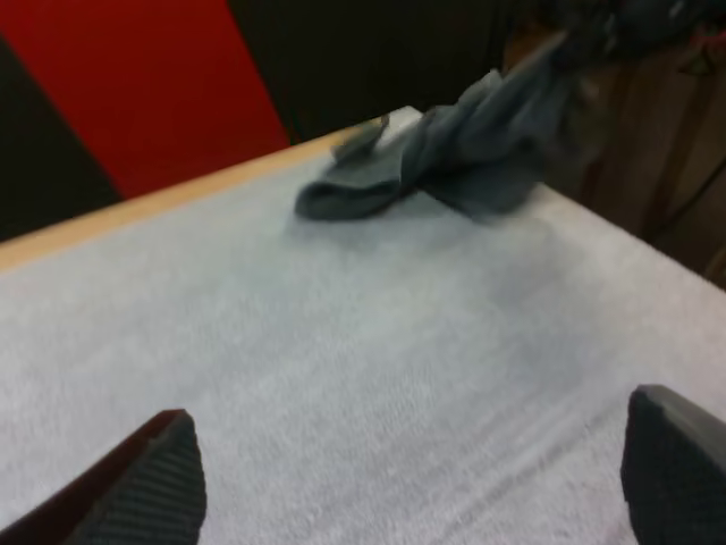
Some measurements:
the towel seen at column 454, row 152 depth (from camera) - 76.9 centimetres
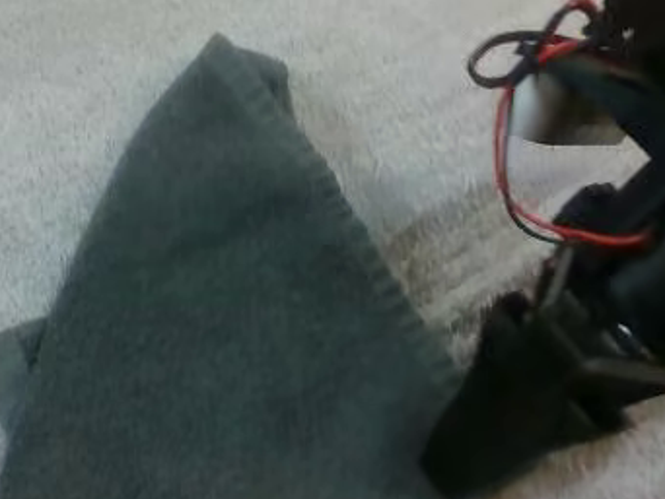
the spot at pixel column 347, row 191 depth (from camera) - 52.3 centimetres
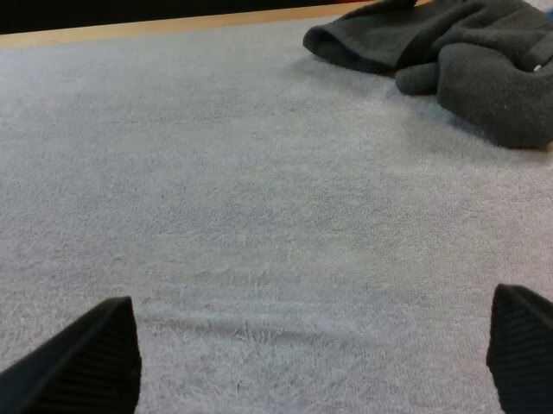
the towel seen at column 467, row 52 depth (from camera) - 47.9 centimetres
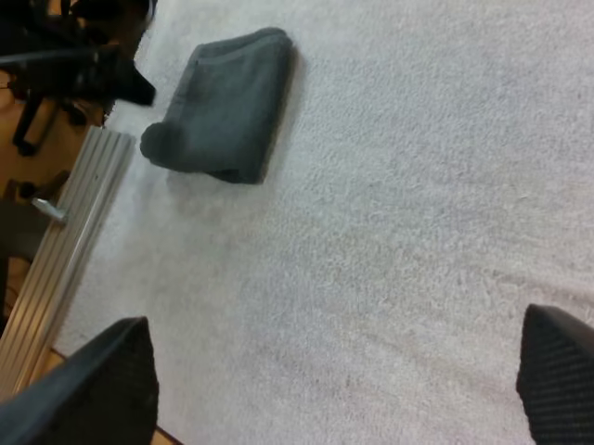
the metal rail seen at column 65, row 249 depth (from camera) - 66.5 centimetres
